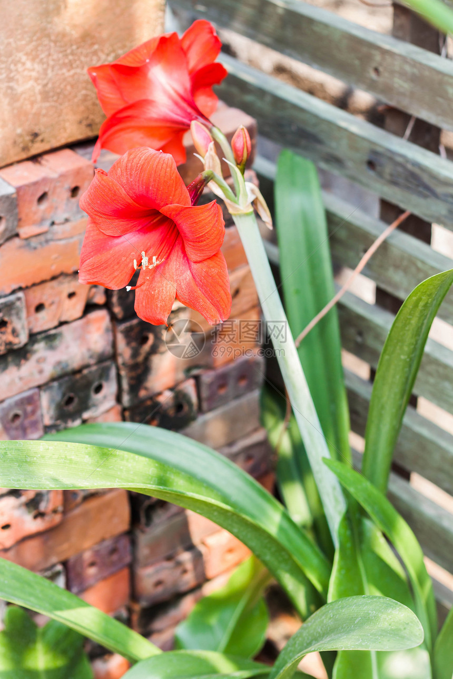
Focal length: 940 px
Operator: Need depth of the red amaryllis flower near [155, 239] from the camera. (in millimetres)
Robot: ~758 mm.
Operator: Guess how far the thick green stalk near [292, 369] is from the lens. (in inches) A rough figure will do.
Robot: ~34 in.
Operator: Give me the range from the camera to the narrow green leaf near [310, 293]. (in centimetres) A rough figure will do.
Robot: ~104 cm.
